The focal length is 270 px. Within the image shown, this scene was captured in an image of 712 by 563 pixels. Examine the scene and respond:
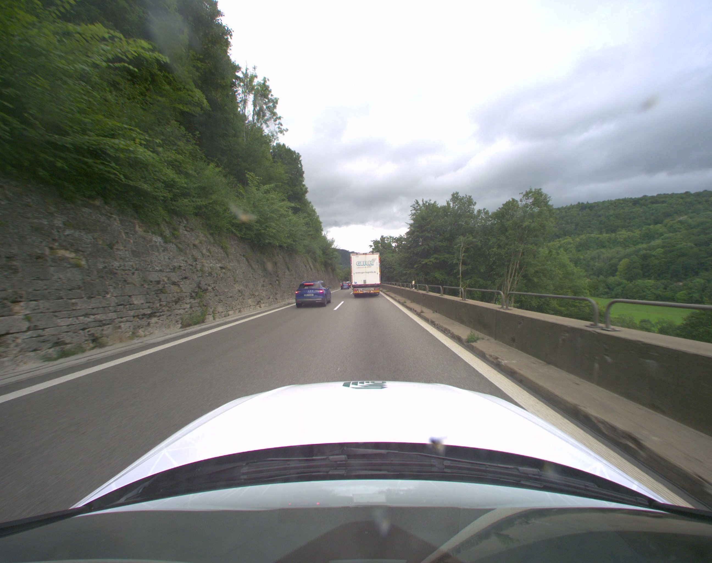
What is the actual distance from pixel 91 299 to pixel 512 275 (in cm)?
5105

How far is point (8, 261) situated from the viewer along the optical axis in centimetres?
515

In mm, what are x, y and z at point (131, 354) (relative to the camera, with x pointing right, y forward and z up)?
(-5109, 5925, -1627)

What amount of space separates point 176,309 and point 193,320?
690mm

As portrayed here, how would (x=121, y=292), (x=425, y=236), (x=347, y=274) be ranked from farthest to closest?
(x=425, y=236), (x=347, y=274), (x=121, y=292)

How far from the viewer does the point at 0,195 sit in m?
5.35

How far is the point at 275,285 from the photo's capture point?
1975cm

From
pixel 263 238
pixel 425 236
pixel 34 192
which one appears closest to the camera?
pixel 34 192

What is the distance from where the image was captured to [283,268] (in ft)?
76.4

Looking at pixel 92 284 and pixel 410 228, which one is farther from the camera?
pixel 410 228

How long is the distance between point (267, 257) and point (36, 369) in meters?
15.8

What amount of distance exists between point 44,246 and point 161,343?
3115 mm

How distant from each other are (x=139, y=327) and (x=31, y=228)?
3.11 meters

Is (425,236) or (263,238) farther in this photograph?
(425,236)

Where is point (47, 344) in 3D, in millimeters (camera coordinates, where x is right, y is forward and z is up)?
(-6291, 5342, -1271)

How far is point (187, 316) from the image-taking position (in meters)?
9.53

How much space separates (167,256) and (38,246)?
3.85m

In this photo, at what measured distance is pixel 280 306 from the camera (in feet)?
57.1

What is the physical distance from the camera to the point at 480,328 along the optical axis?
22.5 ft

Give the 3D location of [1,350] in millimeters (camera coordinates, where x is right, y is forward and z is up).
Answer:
(-6377, 4730, -1230)

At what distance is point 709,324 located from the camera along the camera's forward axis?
39.7m

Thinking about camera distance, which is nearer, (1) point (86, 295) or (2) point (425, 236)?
(1) point (86, 295)

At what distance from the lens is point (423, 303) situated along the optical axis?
1352cm
